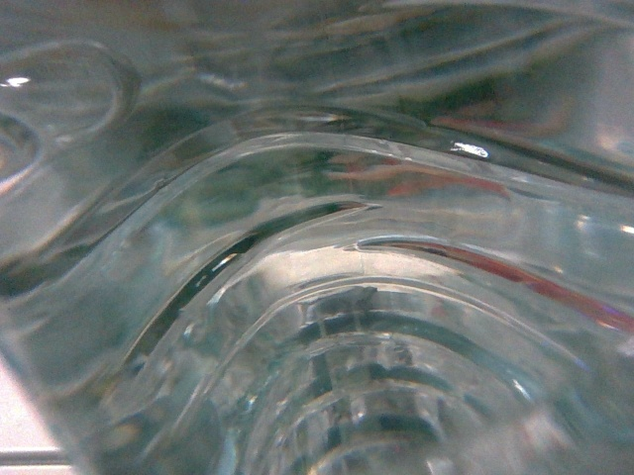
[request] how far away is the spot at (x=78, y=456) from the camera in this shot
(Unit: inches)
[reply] 6 in, roughly.
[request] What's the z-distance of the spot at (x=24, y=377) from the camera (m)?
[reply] It's 0.18 m away.
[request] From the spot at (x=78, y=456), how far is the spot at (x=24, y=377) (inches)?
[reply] About 2 in.
